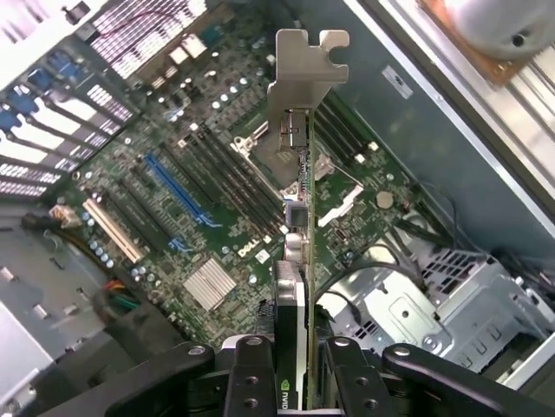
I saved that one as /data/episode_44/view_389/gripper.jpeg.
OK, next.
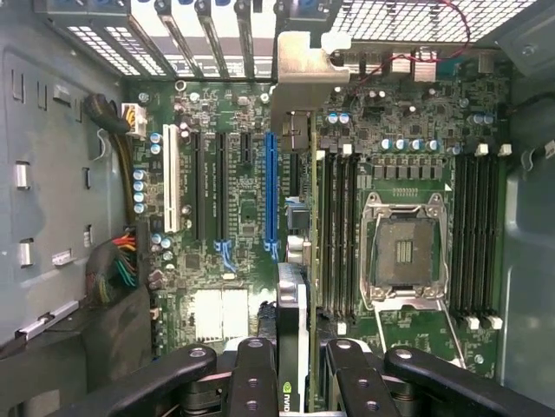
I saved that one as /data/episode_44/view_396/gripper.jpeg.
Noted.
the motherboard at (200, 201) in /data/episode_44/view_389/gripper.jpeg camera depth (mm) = 383
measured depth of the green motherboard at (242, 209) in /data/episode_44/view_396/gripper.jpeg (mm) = 290
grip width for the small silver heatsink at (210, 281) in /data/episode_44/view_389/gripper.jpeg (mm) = 44
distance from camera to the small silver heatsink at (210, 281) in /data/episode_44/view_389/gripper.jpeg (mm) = 376
